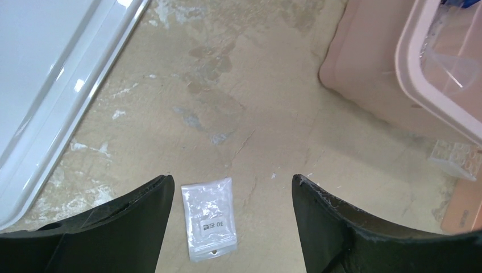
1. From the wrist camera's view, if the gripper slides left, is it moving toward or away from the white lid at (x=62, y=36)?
Toward
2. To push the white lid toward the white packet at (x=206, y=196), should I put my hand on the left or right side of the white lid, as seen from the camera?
Left
